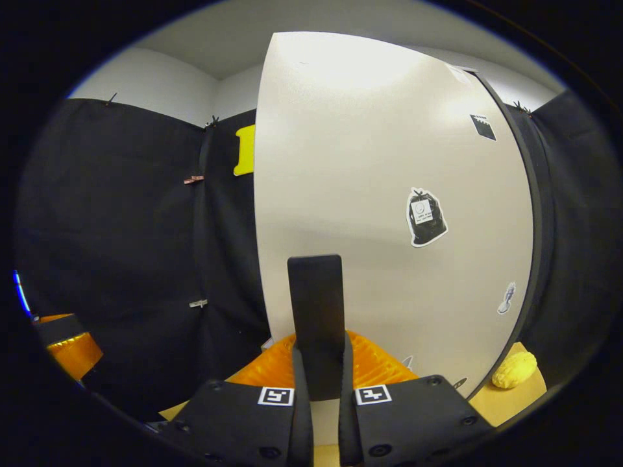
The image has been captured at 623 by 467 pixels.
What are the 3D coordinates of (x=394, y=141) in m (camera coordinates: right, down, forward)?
(0.069, -0.089, 0.151)

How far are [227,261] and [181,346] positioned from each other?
2.047ft

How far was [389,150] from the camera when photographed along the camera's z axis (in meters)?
0.150

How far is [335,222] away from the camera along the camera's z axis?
0.493 ft

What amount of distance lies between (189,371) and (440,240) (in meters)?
1.371

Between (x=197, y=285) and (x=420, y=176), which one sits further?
(x=197, y=285)

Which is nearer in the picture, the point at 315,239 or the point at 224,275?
the point at 315,239

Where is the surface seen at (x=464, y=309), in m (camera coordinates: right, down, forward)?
(0.127, 0.071, 0.127)

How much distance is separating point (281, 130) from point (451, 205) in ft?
0.531

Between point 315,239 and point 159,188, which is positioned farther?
point 159,188

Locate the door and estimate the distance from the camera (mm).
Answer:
(385, 181), 148 mm

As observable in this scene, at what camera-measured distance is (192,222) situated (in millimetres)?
819

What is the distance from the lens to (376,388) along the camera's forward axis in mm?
59

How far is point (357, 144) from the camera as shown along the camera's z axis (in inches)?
6.09

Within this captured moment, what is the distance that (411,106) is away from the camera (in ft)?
0.494

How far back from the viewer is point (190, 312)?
0.798 metres

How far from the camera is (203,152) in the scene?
879 mm

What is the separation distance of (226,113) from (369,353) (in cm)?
128.2

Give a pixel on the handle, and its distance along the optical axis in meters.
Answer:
[316,304], 0.105 meters
